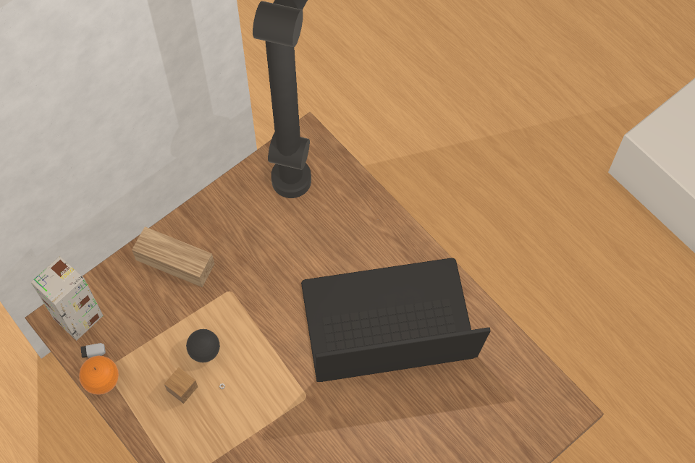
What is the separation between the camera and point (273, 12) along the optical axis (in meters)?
1.979

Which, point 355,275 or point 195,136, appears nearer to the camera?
point 355,275

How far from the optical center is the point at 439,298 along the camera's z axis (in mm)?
2404

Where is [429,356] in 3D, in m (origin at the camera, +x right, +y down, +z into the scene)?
(0.160, 0.243, 2.276)

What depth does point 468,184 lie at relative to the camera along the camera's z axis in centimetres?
344.3

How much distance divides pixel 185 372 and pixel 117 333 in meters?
0.185

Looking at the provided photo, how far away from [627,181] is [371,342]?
4.406 feet

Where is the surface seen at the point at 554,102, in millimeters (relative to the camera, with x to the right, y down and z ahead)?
(631, -393, 3565)

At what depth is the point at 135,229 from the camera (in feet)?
9.954

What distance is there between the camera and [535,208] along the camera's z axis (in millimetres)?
3410

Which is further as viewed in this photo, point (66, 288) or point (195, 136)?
point (195, 136)

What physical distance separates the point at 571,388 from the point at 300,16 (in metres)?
0.922

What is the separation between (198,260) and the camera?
2393mm

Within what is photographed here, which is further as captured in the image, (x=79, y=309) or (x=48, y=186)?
(x=48, y=186)

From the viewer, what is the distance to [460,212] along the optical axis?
11.169 ft

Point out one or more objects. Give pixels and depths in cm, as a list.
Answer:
- laptop (389,318): 238.3 cm
- cube (181,385): 228.9 cm

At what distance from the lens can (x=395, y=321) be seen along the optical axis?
7.810 ft

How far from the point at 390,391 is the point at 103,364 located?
1.855ft
